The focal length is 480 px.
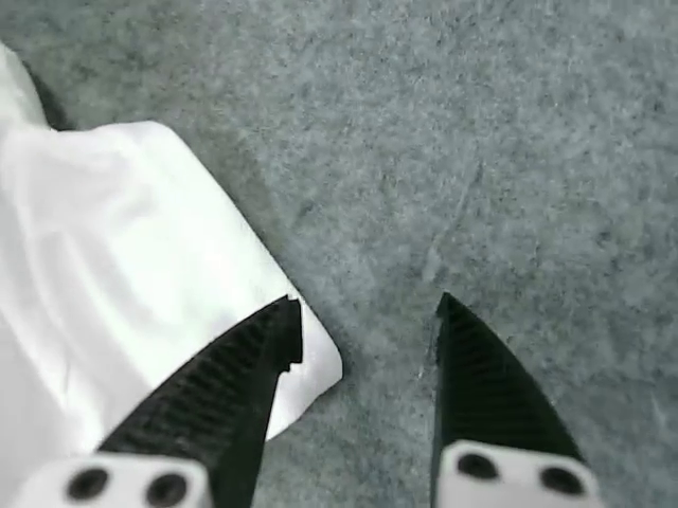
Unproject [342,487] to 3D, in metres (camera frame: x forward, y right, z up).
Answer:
(0.154, 0.003, -0.077)

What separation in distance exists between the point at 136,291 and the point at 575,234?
0.14 m

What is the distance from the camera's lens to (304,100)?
0.16m

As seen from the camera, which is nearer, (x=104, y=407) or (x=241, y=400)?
(x=241, y=400)

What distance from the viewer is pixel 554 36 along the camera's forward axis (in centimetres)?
15.0

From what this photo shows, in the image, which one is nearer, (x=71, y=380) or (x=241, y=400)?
(x=241, y=400)

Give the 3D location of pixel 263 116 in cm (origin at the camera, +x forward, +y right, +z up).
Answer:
(16.5, -2.4, 4.5)

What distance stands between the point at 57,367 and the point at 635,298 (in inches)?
7.36

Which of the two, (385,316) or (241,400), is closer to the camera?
(241,400)

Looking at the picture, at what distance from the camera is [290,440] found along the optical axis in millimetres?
158

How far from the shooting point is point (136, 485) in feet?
0.24

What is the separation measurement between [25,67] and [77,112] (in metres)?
0.03

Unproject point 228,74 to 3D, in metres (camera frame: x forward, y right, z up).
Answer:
(0.168, -0.036, 0.060)

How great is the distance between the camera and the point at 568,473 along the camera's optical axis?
0.07 m

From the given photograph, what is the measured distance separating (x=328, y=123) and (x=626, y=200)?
0.10m

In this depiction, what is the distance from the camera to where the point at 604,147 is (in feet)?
0.48

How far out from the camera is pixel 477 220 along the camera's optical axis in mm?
151

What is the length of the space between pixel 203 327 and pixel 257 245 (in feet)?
0.11

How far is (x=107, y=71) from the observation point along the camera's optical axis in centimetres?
17.5

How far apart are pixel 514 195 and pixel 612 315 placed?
4.6cm

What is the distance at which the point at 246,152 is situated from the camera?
0.17 metres
